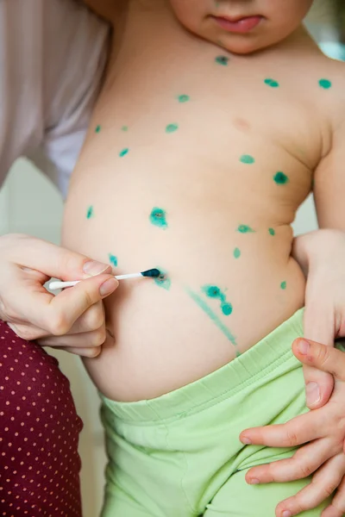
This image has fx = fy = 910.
What's the range from the camera to the cotton swab near (119, 277), in centimetres? Spell it out.
Fifty-seven centimetres.
Give the true size of the cotton swab near (119, 277) along its longest axis. (in centimetres) Spell it out.
Seven centimetres.
